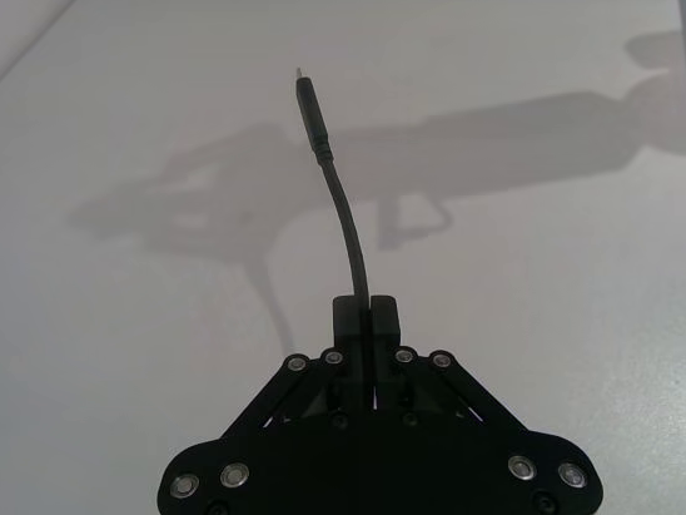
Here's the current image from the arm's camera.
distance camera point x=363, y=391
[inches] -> 5.7 in
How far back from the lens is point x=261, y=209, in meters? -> 0.283 m
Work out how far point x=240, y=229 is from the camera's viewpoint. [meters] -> 0.276 m
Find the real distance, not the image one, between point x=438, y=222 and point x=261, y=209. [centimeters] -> 10.1 cm
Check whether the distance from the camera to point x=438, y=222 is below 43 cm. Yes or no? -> yes
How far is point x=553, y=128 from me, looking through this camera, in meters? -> 0.282 m
